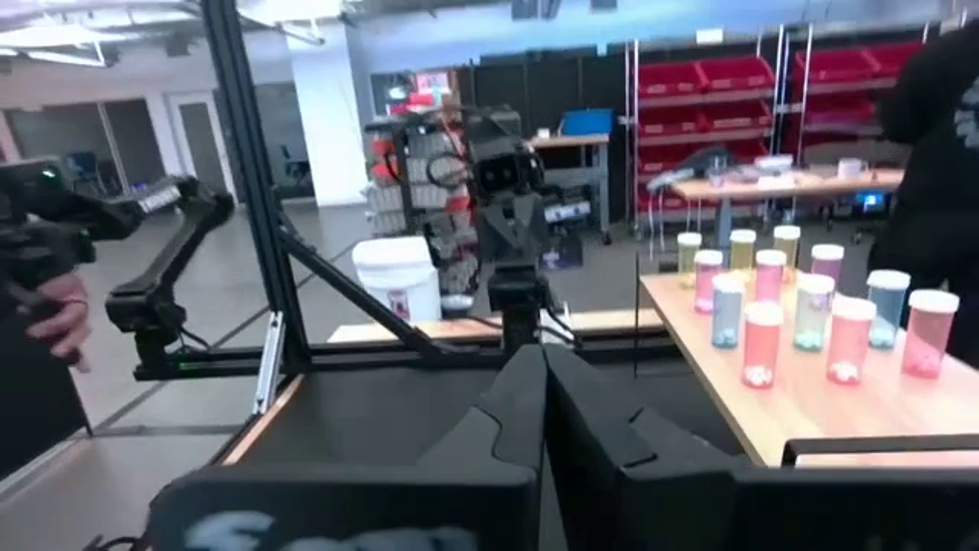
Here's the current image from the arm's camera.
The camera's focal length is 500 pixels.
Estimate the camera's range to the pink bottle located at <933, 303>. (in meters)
approx. 0.357 m
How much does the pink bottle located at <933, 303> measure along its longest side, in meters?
approx. 0.067 m
